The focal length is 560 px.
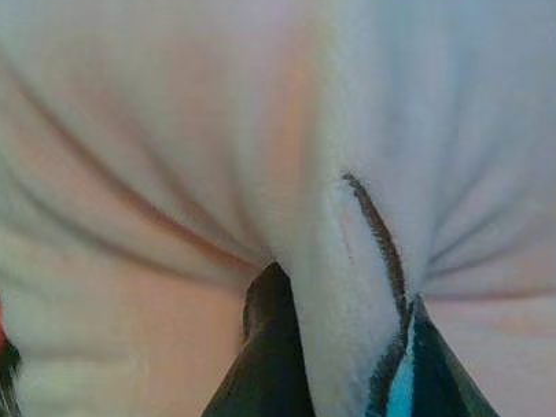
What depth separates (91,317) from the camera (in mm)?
115

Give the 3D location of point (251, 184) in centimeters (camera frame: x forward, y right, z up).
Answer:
(8.3, -0.4, 0.3)

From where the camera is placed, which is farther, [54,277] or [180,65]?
[54,277]

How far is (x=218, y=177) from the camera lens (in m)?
0.089

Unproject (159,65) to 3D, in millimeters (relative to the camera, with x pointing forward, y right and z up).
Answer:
(90, -19, 22)

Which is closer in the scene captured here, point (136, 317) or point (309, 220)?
point (309, 220)

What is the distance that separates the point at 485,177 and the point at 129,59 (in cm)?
6.5

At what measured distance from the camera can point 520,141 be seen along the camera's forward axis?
11.2 cm

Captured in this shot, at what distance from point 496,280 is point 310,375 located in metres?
0.070

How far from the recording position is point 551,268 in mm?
126

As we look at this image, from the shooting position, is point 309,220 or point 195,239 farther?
point 195,239

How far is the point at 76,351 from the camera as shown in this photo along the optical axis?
4.60 inches

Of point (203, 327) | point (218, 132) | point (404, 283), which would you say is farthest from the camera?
point (203, 327)

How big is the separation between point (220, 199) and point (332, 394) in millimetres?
41

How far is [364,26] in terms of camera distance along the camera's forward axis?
78mm

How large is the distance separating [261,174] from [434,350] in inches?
1.35

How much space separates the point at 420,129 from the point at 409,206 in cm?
1.3

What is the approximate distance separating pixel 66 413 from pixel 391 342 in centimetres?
8.5

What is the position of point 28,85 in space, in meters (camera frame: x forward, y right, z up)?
(0.101, -0.044, 0.022)

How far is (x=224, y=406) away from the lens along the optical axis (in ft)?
0.211

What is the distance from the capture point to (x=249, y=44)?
0.084 metres

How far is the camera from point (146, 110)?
92 mm

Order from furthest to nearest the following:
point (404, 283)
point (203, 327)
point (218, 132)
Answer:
point (203, 327)
point (218, 132)
point (404, 283)
